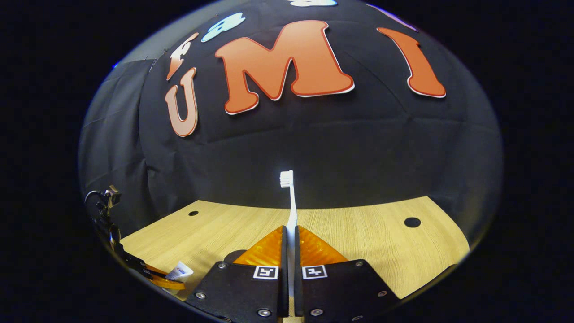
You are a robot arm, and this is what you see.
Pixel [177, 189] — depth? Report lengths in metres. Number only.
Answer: 0.637
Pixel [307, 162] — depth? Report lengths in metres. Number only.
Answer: 0.386
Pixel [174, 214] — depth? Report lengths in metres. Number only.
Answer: 0.518
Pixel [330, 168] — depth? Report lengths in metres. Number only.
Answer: 0.374
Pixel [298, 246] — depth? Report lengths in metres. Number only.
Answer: 0.098
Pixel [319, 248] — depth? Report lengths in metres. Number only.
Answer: 0.095
